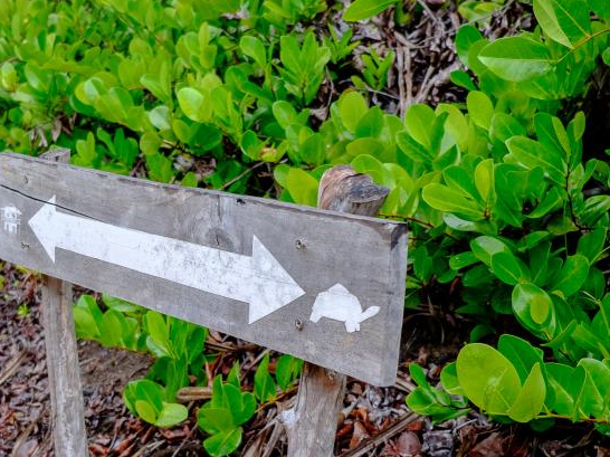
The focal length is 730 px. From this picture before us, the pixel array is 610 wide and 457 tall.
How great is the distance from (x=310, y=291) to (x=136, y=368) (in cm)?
173

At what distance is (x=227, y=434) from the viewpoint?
205 centimetres

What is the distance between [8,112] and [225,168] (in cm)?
167

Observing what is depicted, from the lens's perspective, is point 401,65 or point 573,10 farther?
point 401,65

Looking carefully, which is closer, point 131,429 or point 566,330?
point 566,330

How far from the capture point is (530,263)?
186cm

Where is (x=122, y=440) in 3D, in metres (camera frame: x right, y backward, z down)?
(-0.67, -2.57, 0.78)

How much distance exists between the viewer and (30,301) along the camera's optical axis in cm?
348

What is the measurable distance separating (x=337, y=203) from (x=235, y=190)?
53.0 inches

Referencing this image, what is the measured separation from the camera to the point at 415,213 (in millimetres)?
1915

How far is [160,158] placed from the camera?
258 centimetres

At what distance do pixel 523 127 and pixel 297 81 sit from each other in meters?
0.81

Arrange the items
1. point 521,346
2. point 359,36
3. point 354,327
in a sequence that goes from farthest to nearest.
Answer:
point 359,36, point 521,346, point 354,327

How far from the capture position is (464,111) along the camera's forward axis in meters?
2.58

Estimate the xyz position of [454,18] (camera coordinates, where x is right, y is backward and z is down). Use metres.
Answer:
(0.53, -2.83, -0.76)

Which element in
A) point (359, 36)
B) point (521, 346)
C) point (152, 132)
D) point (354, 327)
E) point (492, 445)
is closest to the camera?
point (354, 327)

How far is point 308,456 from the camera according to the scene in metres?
1.47

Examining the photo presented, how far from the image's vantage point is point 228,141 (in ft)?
8.68

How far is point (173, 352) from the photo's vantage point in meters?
2.24

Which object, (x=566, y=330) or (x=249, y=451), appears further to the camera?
(x=249, y=451)

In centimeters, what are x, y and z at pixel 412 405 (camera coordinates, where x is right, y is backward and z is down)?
(25, -176, 42)

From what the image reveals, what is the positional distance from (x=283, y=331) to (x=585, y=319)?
2.58 feet

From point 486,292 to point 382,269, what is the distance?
86 cm
